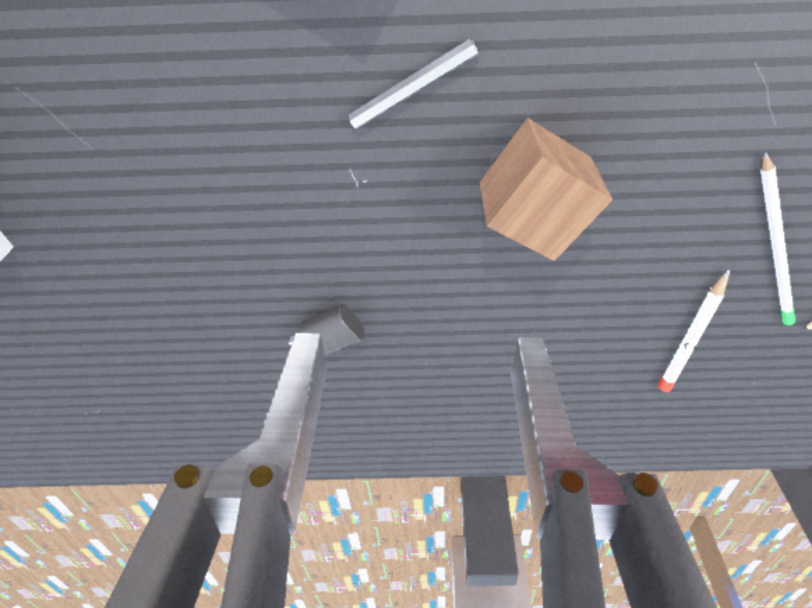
- Is the pencil at pixel 694,333 at a distance of less than 50 centimeters from the tips of the gripper fingers? Write 1 for yes and 0 for no.
- 1
- Is the driver bit at a distance of less than 40 centimeters from the tips of the gripper fingers? Write 1 for yes and 0 for no.
- 1
- Is pixel 569,173 at a distance of less than 30 centimeters from the tips of the gripper fingers? Write 1 for yes and 0 for no.
- 1
- Is the plug at a distance of less than 10 centimeters from the tips of the gripper fingers? Write 1 for yes and 0 for no.
- 0
- Is the pencil at pixel 777,239 at a distance of less than 20 centimeters from the tips of the gripper fingers? Write 1 for yes and 0 for no.
- 0
- Is pixel 271,7 at a distance of less than 30 centimeters from the tips of the gripper fingers? Write 1 for yes and 0 for no.
- 1
- After going 9 centimeters forward, am I still short of the block at pixel 542,191? Write 1 for yes and 0 for no.
- 1
